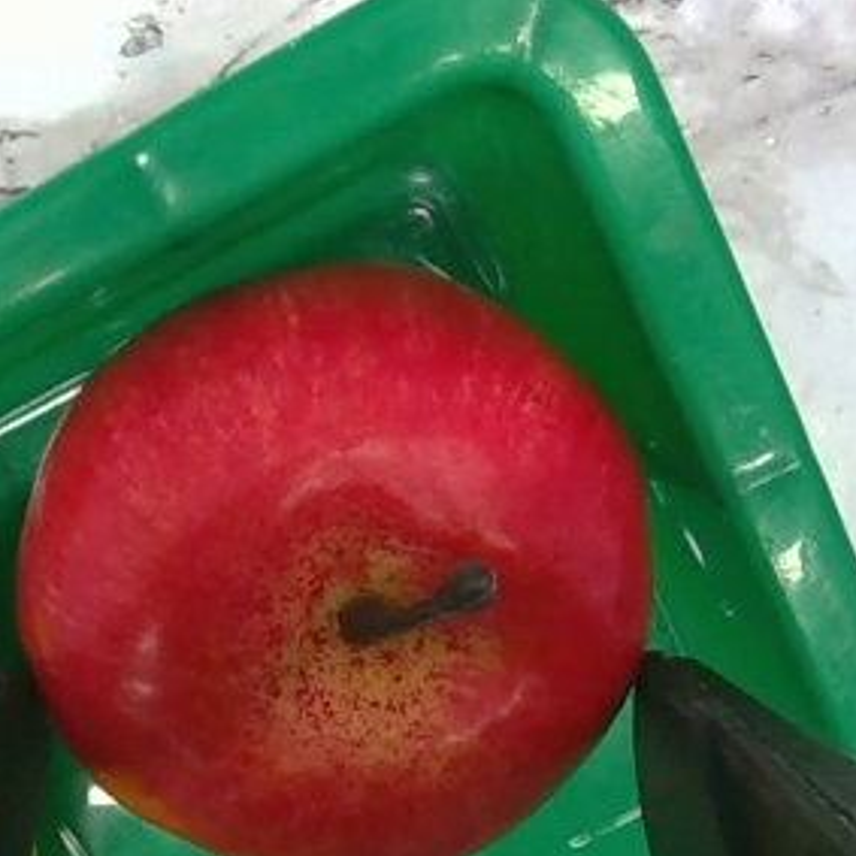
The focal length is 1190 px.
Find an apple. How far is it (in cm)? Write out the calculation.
Location: (334, 588)
Endpoints: (58, 429), (618, 709)
Size in the image = sqrt((618 - 58)^2 + (709 - 429)^2) = 626 px
Physical size ≈ 7.1 cm
Distance = focal length * physical size / size in the image = 1190 * 7.1 / 626 = 13.5 cm
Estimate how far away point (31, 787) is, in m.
0.138
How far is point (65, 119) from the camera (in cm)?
17.3
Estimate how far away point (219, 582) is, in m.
0.123
